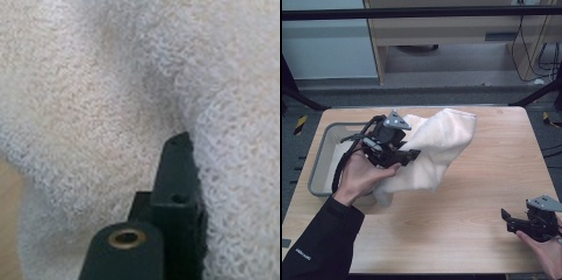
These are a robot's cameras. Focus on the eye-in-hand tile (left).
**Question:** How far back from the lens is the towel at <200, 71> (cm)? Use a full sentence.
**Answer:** The towel at <200, 71> has a depth from the camera of 8.8 centimetres.

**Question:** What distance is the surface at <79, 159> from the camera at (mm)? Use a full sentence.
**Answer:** In camera coordinates, the surface at <79, 159> has a depth of 108 millimetres.

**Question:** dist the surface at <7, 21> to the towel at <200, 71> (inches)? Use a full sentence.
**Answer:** The distance from the surface at <7, 21> to the towel at <200, 71> is 2.5 inches.

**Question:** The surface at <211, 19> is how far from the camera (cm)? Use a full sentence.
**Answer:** Measured from the camera, the surface at <211, 19> is 8.8 centimetres away.

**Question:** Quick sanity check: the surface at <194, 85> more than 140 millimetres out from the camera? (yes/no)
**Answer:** No

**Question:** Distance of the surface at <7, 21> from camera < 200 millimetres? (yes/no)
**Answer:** Yes

